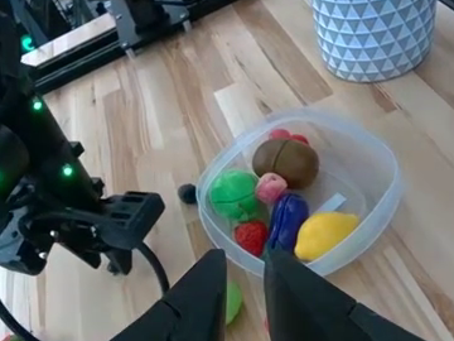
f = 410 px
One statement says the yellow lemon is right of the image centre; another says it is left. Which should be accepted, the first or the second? the first
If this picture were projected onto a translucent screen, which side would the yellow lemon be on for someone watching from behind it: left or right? left
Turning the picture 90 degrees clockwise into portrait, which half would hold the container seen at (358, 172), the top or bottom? bottom
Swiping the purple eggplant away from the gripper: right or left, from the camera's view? right
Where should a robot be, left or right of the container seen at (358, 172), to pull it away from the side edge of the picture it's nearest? left
